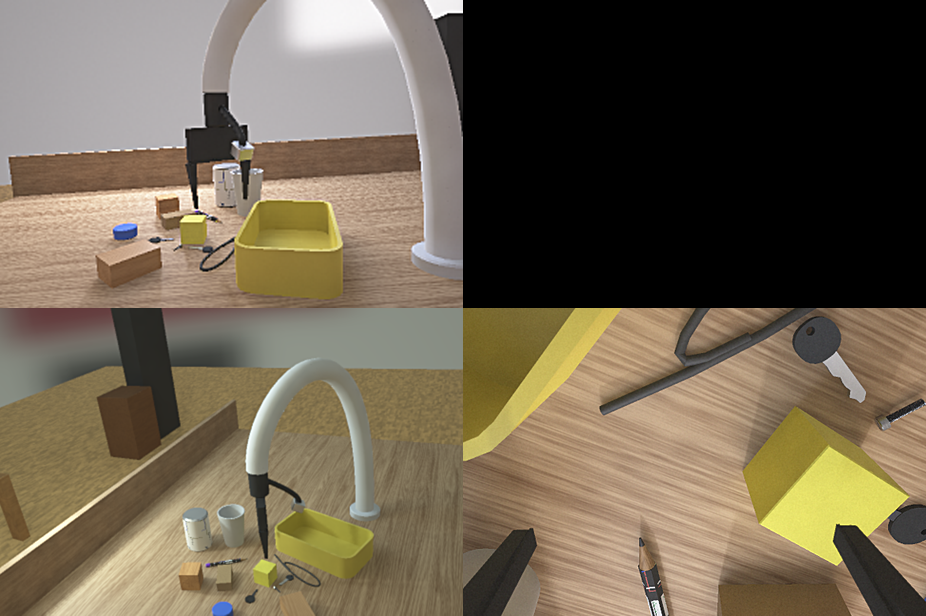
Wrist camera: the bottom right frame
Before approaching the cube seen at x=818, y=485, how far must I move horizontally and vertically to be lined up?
right: 2.1 inches, up: 0.3 inches
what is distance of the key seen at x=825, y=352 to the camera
6.4 inches
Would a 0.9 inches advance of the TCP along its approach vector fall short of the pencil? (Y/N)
Y
